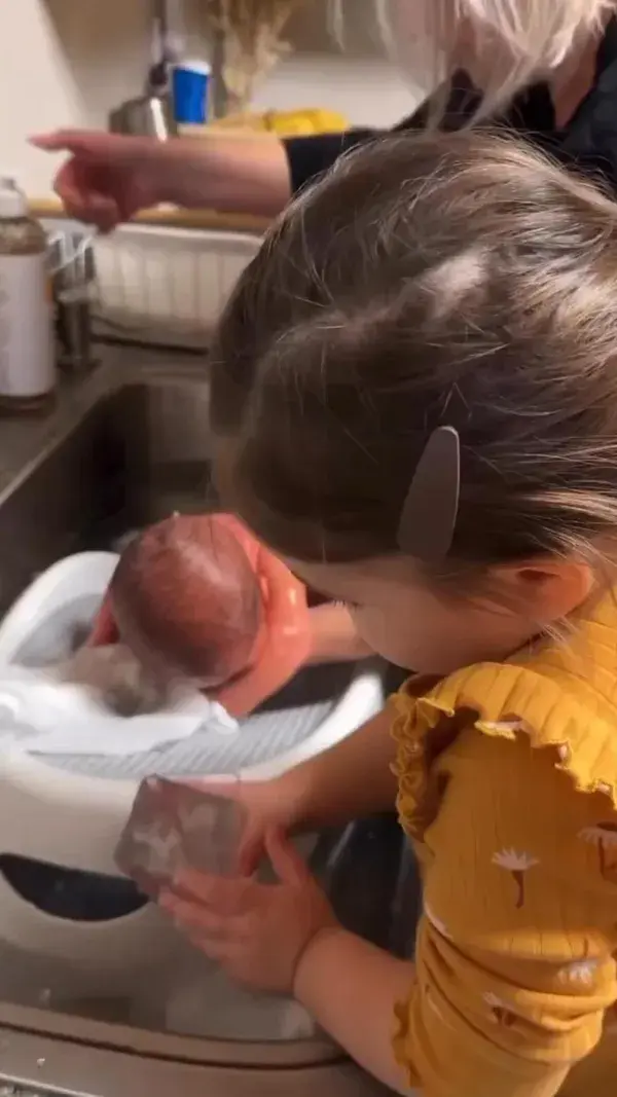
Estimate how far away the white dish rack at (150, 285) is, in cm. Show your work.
Edge pixels: (41, 220), (259, 238)
True span ~ 18.1 cm
Span in pixels = sqrt((259 - 41)**2 + (238 - 220)**2) = 219 px
Focal length ~ 1160 px
Distance = focal length * true span / span in pixels = 1160 * 18.1 / 219 = 95.9 cm
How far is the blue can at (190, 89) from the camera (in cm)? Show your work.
Edge pixels: (191, 61), (188, 125)
True span ~ 7.3 cm
Span in pixels = sqrt((191 - 188)**2 + (125 - 61)**2) = 64 px
Distance = focal length * true span / span in pixels = 1160 * 7.3 / 64 = 132.3 cm
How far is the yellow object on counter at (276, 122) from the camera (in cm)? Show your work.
Edge pixels: (204, 130), (346, 120)
True span ~ 15.4 cm
Span in pixels = sqrt((346 - 204)**2 + (130 - 120)**2) = 142 px
Distance = focal length * true span / span in pixels = 1160 * 15.4 / 142 = 125.8 cm
